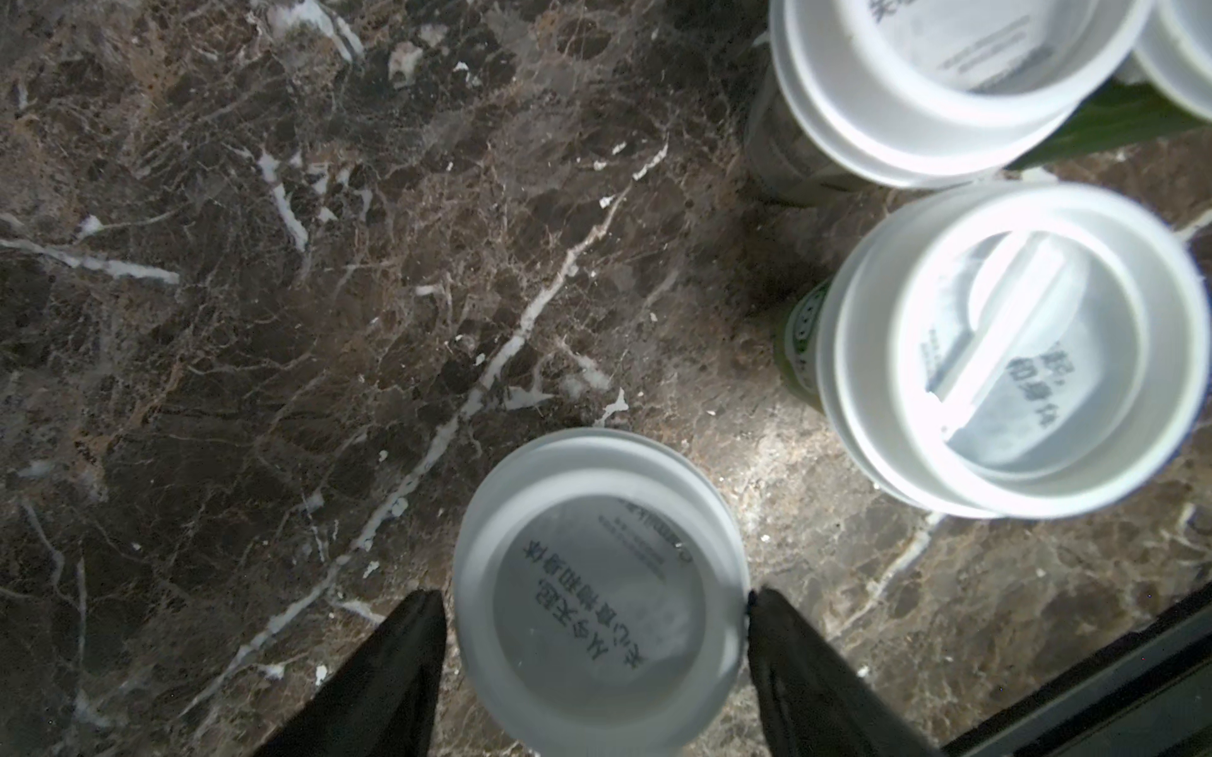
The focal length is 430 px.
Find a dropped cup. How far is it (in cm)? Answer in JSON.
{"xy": [603, 574], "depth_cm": 9.8}
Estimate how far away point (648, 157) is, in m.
0.163
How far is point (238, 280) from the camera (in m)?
0.172
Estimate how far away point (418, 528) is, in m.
0.174
